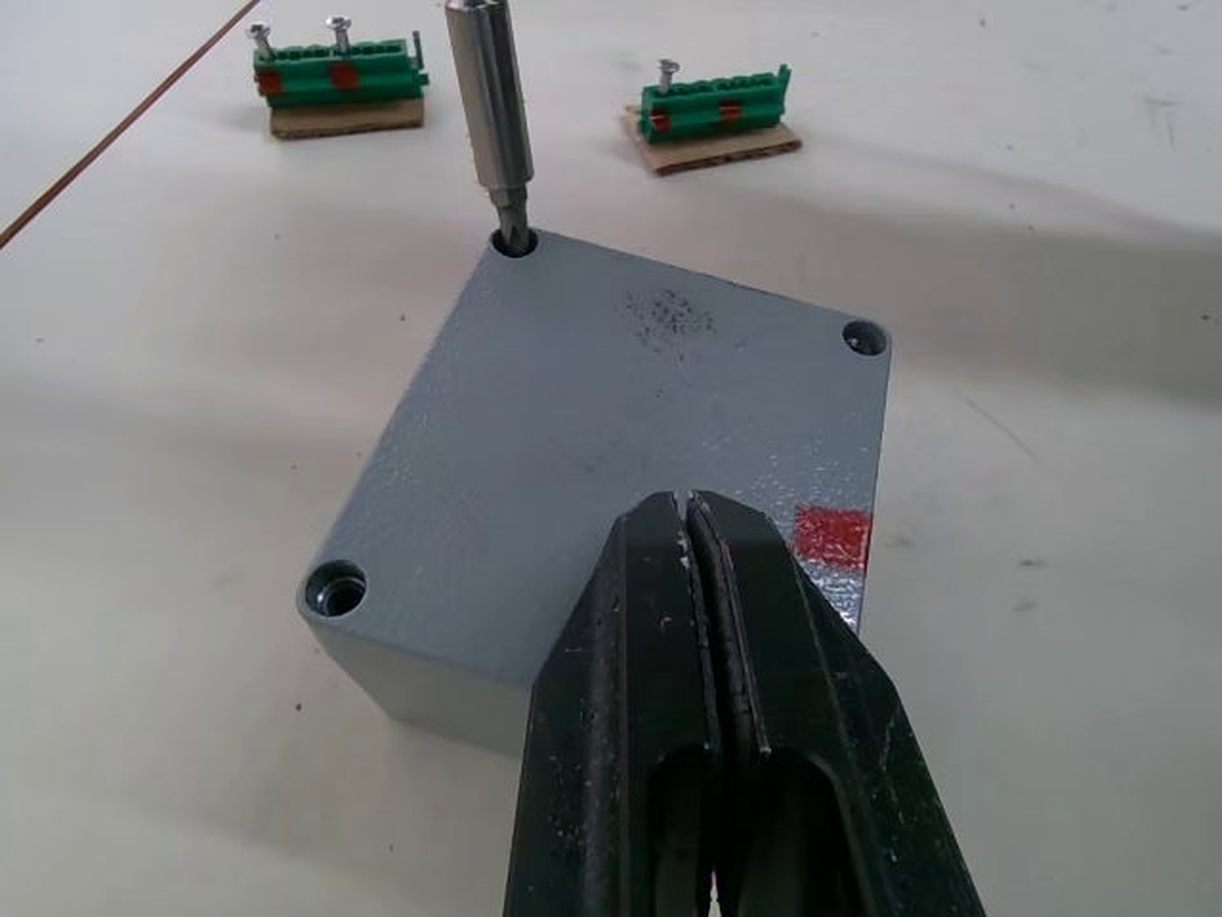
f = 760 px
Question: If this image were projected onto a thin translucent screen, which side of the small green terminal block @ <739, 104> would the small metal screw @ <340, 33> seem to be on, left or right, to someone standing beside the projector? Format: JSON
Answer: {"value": "left"}

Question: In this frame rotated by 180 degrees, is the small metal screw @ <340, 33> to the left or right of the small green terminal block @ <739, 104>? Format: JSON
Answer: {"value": "right"}

